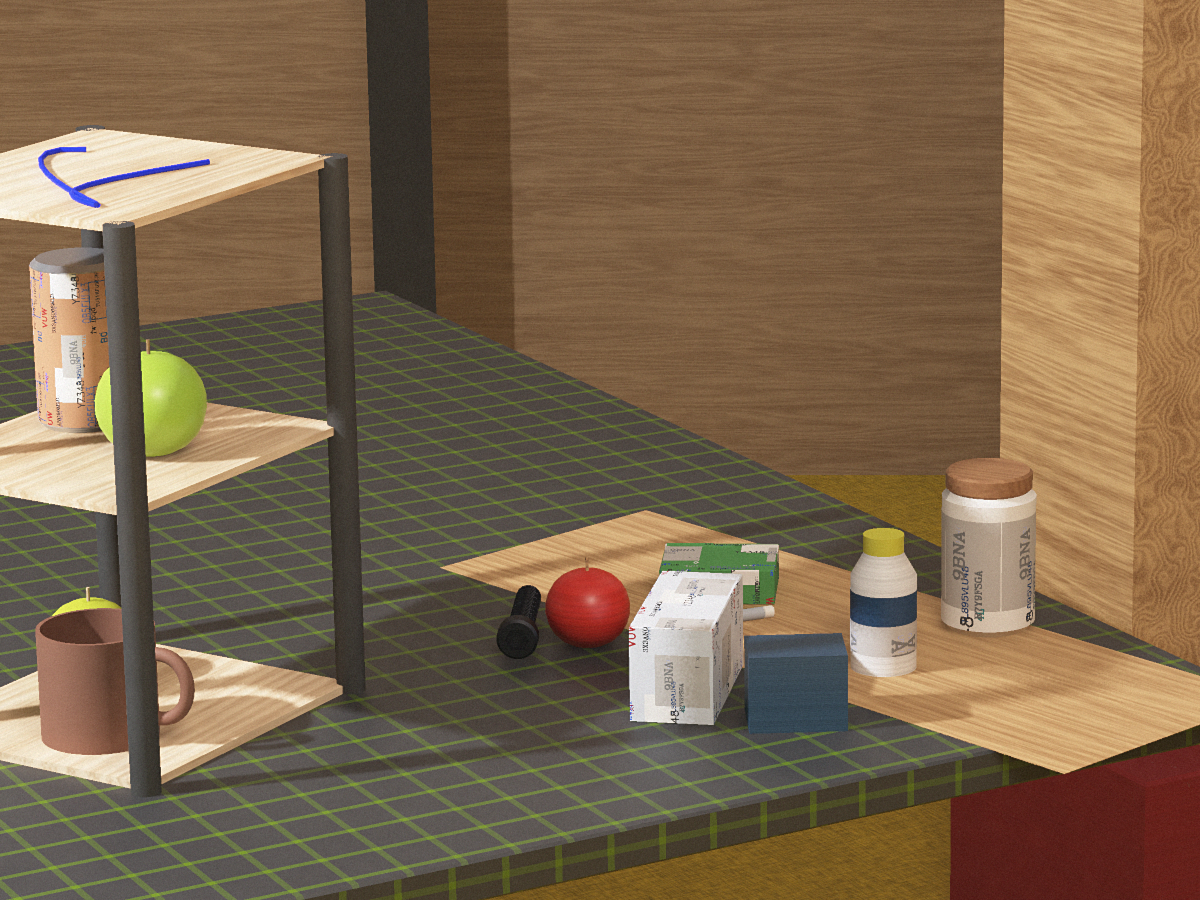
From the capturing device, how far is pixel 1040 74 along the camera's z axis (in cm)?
441.0

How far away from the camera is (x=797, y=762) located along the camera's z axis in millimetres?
2915

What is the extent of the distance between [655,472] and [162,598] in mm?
509

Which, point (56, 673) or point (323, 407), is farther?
point (323, 407)

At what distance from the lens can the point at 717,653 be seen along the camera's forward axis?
299.5cm

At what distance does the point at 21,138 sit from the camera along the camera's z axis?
6394 mm

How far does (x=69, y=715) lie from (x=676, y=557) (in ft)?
1.843

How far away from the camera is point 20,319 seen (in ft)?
21.236

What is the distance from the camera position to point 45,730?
9.686 feet

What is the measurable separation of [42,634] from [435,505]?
62.4cm

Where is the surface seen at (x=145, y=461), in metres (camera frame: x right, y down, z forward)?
(-0.303, 0.008, 2.815)

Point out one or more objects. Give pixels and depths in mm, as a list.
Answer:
- can (69, 336): 2987 mm
- bolt (521, 625): 3129 mm

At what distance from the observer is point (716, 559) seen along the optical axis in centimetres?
327.5

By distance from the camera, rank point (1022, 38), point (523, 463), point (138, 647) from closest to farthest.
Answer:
1. point (138, 647)
2. point (523, 463)
3. point (1022, 38)

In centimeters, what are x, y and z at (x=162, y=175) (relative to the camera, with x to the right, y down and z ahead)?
(-30.2, -18.9, 291.8)

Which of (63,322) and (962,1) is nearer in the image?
(63,322)

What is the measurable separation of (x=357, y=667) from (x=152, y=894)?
1.314ft

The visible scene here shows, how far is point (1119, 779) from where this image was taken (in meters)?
4.402
